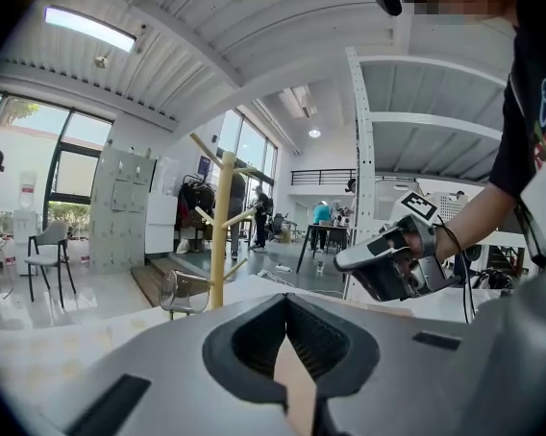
I need to know which of pixel 198,250 and pixel 233,162 is farther from the camera.
=> It's pixel 198,250.
If you measured straight from pixel 346,129 to pixel 347,119 with a ruler, what would you get? (in m)
=> Somewhere around 0.71 meters.
Need depth of pixel 185,184 from the camera. (in m)
=> I'd say 2.78 meters.
closer one? pixel 252,250 / pixel 346,129
=> Pretty sure it's pixel 252,250.
What's the range from the camera to pixel 302,197? (in m)
=> It's about 6.87 meters away.
Compute the depth of pixel 347,119 in camera coordinates. (in m)
=> It's about 5.00 meters away.
